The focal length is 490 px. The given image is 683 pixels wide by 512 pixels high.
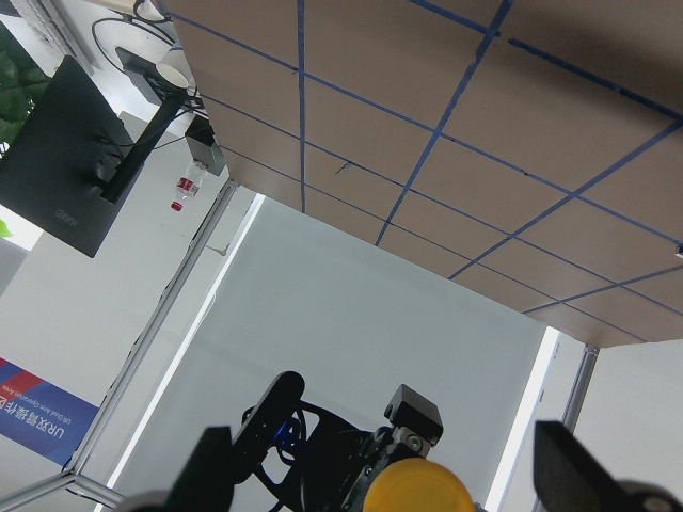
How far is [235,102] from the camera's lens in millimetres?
1004

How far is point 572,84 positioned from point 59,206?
1.060 meters

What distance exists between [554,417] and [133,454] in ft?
6.625

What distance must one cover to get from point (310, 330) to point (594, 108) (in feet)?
6.536

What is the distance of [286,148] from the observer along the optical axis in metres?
1.109

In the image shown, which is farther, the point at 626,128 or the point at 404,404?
the point at 626,128

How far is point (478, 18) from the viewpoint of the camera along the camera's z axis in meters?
0.551

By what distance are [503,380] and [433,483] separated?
239.9 cm

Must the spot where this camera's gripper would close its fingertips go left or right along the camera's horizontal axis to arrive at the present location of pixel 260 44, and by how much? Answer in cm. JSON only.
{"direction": "left", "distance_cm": 14.7}

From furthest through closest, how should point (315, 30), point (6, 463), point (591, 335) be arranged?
1. point (6, 463)
2. point (591, 335)
3. point (315, 30)

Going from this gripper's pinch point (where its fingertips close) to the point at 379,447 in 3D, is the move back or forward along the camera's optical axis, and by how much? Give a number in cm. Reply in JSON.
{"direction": "forward", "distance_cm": 12.0}

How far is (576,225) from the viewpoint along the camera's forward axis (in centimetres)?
88.0

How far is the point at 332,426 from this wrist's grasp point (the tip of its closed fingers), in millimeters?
197

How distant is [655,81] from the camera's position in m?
0.527

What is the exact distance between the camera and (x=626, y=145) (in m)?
0.636

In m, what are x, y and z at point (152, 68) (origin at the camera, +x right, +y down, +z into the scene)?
(-0.467, -0.439, 1.175)

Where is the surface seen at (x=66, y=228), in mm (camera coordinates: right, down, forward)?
(-668, -57, 1170)

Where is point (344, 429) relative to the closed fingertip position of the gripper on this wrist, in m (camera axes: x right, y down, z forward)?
(-0.013, 0.064, 0.186)

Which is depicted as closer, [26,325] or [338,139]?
[338,139]

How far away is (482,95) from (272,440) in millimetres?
524

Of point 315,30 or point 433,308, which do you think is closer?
point 315,30

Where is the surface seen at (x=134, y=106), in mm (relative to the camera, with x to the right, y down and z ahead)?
(-644, -445, 1493)

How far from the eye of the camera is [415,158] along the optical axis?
0.902m

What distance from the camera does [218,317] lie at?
2456 mm

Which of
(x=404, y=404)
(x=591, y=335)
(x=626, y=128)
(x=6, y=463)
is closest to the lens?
(x=404, y=404)

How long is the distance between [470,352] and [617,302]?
4.531 ft

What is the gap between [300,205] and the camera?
56.51 inches
